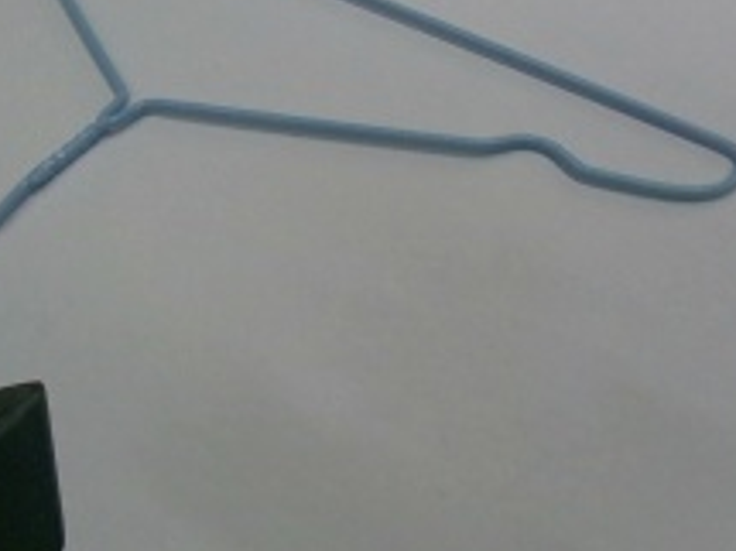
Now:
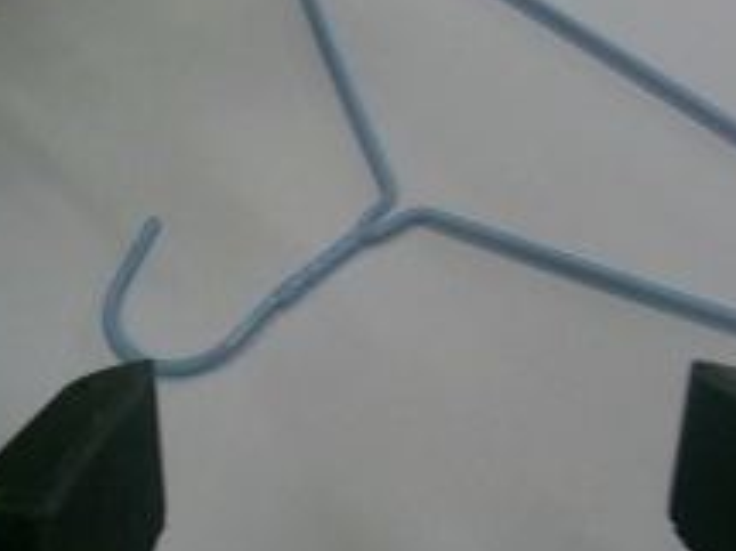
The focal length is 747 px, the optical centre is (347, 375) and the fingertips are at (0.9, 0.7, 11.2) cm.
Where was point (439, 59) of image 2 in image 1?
out of view
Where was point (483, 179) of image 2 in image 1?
[201, 73]
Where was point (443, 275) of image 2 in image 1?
[175, 148]
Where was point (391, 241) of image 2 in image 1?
[127, 129]
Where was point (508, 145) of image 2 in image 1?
[221, 47]
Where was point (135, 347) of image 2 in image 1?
out of view
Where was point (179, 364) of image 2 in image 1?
out of view
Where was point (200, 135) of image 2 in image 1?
out of view
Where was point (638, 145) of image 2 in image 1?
[324, 32]
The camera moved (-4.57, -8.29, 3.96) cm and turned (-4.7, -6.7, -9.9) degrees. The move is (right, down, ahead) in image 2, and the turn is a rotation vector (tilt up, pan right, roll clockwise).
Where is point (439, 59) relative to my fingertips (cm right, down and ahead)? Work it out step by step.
In image 1: out of view, so can't triangulate
Estimated depth ≈ 27.3 cm
Right of the camera = (x − centre x) × depth ÷ focal length = (439 − 347) × 27.3 ÷ 747 = 3.4 cm
Down from the camera = (y − centre y) × depth ÷ focal length = (59 − 375) × 27.3 ÷ 747 = -11.5 cm
Offset = (right, down, depth) − fingertips = (3.4, -11.5, 27.3) − (0.9, 0.7, 11.2) = (2.5, -12.2, 16.1) cm
Between the fingers? no
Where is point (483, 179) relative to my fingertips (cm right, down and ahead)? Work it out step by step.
In image 1: (201, 73)
Lens distortion: small
Without the rotation = (201, 73) rotated by (4.7, 6.7, 9.9) degrees = (346, -10)
Parallax in y = -10 − 179 = -189 px
Pixels from centre = -10 − 375 = -385 px
Depth = (focal length × move down − pixels from centre × move ahead) ÷ parallax = (747 × (-8.29) − (-385) × 3.96) ÷ (-189) = (-6192.63 − (-1524.6)) ÷ (-189) = -4668.03 ÷ (-189) = 24.7 cm
Right of the camera = (x − centre x) × depth ÷ focal length = (483 − 347) × 24.7 ÷ 747 = 4.5 cm
Down from the camera = (y − centre y) × depth ÷ focal length = (179 − 375) × 24.7 ÷ 747 = -6.5 cm
Offset = (right, down, depth) − fingertips = (4.5, -6.5, 24.7) − (0.9, 0.7, 11.2) = (3.6, -7.2, 13.5) cm
Between the fingers? no
